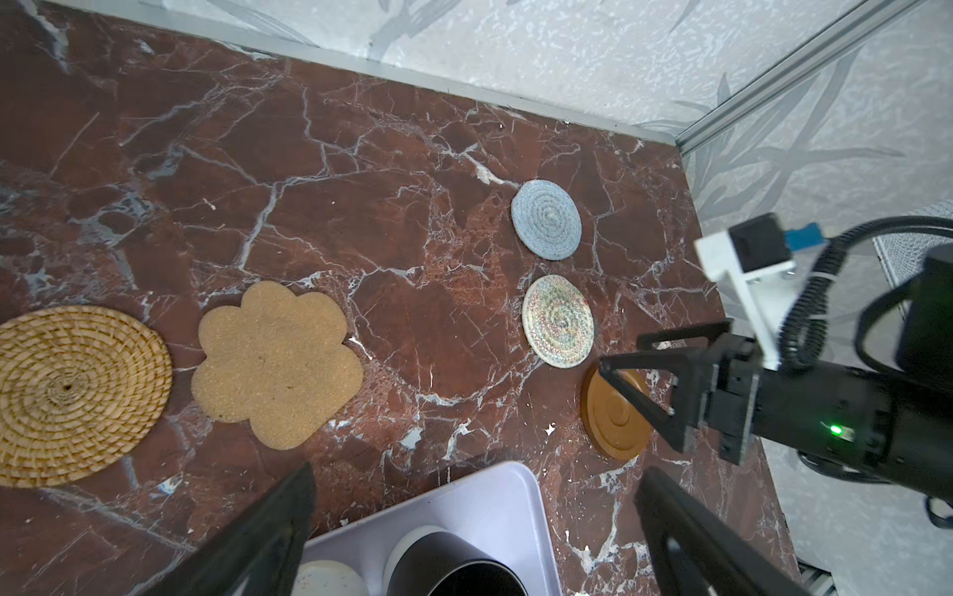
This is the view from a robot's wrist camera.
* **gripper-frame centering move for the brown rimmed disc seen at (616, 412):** Right: 177 mm / down: 216 mm
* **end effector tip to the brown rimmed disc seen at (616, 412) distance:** 371 mm
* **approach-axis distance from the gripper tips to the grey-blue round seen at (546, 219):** 370 mm
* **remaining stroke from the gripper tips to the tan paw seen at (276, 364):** 161 mm
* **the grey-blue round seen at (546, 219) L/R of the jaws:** Right
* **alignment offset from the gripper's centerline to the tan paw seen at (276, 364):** Left: 159 mm / down: 80 mm
